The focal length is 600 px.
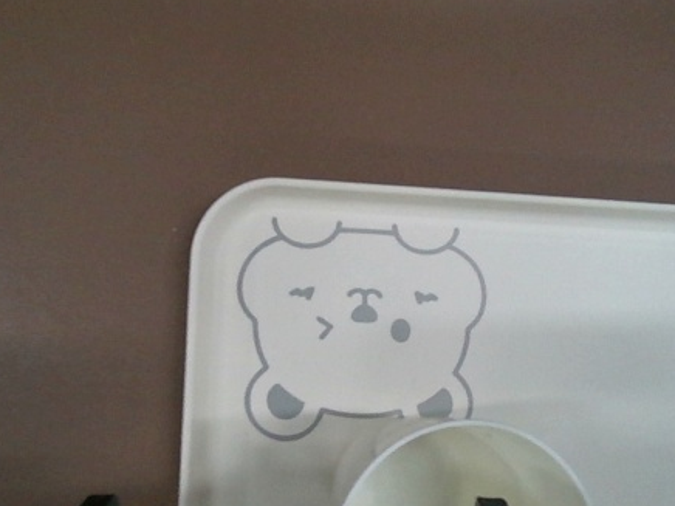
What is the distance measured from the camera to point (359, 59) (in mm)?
266

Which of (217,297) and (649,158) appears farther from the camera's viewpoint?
(649,158)

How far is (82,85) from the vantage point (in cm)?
25.1

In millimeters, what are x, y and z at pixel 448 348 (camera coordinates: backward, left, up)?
(-248, -46, -40)

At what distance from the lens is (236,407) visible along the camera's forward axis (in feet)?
0.77

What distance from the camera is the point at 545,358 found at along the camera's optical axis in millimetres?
253

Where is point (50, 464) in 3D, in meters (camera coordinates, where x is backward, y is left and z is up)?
(-0.226, 0.112, -0.083)

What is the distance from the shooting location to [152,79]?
0.25 meters

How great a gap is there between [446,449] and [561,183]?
12.6 cm

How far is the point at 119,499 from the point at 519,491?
0.513ft

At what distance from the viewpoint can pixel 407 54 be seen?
269 mm

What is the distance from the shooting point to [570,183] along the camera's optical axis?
0.27 meters

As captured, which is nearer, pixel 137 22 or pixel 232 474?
pixel 232 474

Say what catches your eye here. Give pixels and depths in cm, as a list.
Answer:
- cream bear tray (671, 330): 26.1 cm

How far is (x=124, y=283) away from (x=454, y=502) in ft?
0.52

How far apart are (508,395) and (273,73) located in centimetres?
16.8

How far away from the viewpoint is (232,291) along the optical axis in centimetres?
24.1
